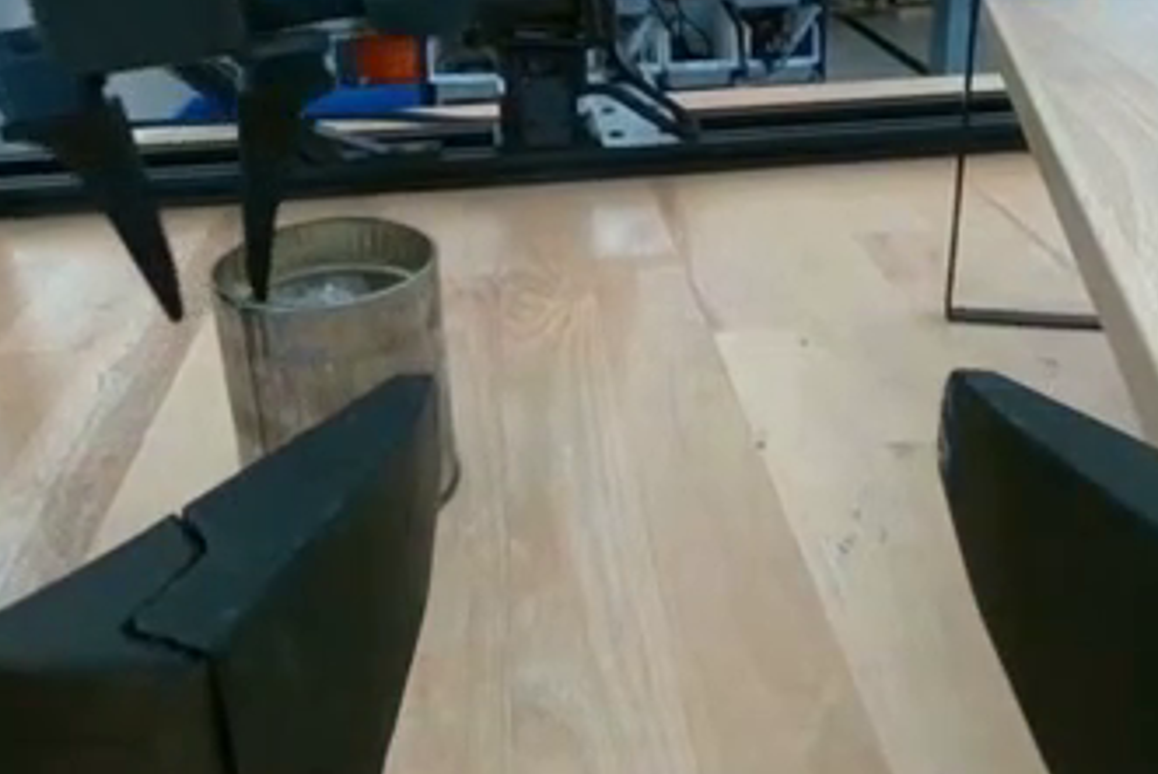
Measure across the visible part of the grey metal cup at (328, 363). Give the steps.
Real size ≈ 7.0 cm
Edge pixels: (226, 373), (445, 353)
Size in the image = sqrt((445 - 226)^2 + (373 - 353)^2) = 220 px
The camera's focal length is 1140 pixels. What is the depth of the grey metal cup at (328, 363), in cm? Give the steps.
Distance from the camera = focal length * real size / size in the image = 1140 * 7.0 / 220 = 36.3 cm
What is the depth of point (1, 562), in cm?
37.7
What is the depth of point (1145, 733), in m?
0.074
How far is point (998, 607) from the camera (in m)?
0.094
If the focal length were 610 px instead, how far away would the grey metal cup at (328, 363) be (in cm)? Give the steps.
Distance from the camera = focal length * real size / size in the image = 610 * 7.0 / 220 = 19.4 cm
